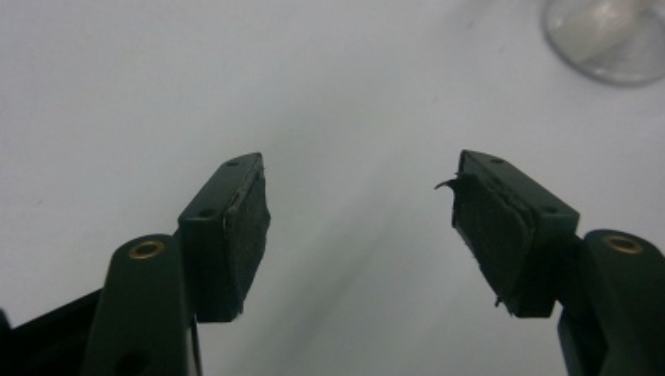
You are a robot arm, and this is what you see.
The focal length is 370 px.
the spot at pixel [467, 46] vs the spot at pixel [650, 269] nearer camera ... spot at pixel [650, 269]
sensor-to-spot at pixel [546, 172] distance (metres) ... 0.18
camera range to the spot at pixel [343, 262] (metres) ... 0.16
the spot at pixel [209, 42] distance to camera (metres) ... 0.20
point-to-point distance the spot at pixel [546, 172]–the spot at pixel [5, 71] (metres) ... 0.29
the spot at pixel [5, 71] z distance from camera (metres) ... 0.20
